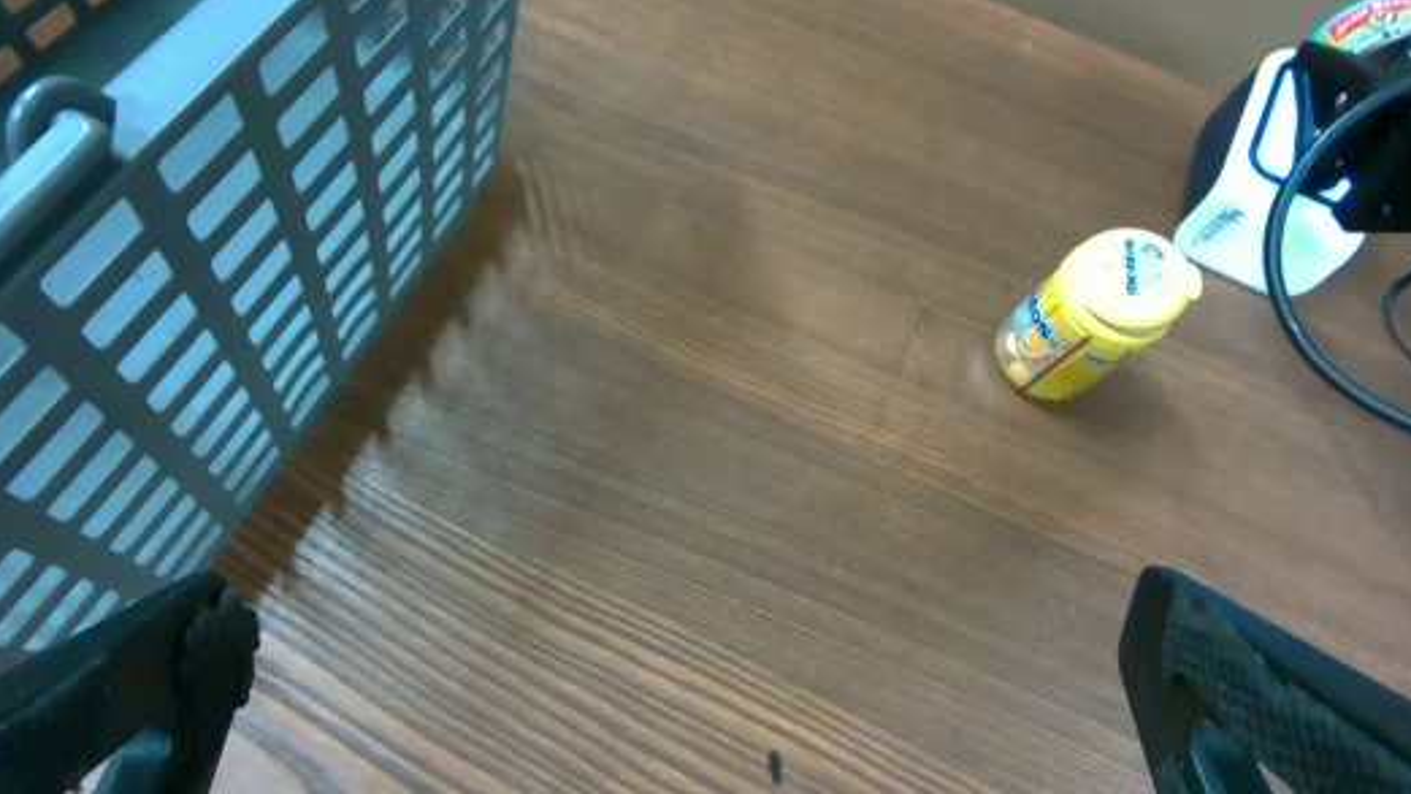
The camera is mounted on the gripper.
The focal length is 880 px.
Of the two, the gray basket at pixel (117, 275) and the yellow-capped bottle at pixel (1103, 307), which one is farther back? The yellow-capped bottle
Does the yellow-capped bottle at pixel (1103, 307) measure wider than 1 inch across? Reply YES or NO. YES
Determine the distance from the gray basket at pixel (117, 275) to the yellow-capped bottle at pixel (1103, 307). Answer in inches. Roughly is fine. 15 inches
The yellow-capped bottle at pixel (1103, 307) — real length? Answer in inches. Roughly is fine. 4 inches
